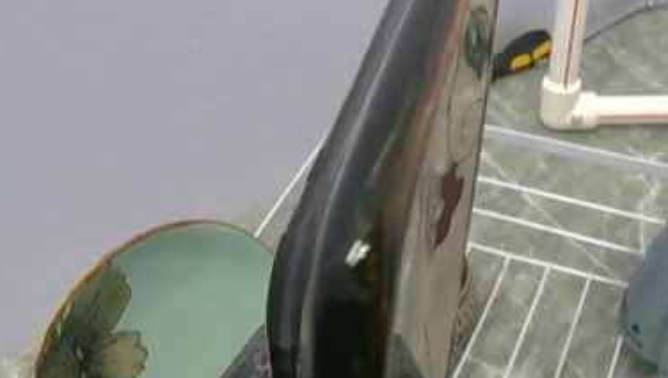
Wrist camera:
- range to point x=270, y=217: 64.7 cm.
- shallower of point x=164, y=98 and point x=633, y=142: Point x=164, y=98.
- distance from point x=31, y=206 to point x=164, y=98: 11.6 cm.
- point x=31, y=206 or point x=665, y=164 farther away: Point x=665, y=164.
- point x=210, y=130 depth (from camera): 59.2 cm.
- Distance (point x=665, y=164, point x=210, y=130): 38.7 cm.
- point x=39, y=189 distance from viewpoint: 51.9 cm.
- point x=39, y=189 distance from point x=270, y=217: 19.3 cm.
